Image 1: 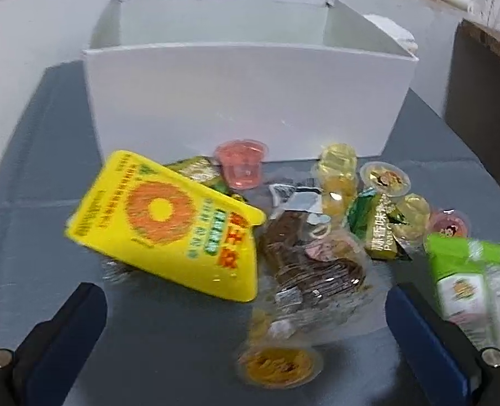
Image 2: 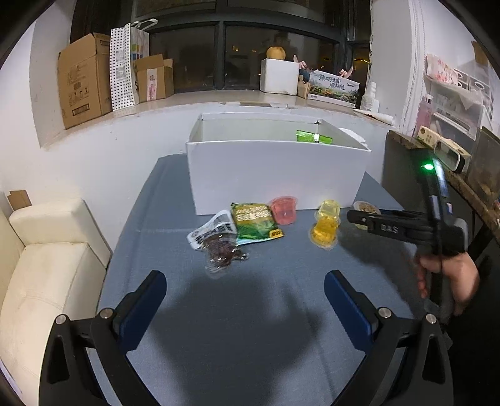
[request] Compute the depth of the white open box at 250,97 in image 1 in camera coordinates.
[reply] 263 mm
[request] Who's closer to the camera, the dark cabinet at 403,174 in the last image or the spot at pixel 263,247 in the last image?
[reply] the spot at pixel 263,247 in the last image
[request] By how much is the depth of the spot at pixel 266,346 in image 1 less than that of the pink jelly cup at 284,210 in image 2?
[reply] 112 mm
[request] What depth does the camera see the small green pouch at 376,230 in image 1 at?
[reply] 244 mm
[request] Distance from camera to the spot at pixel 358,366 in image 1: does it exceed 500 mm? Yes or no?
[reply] no
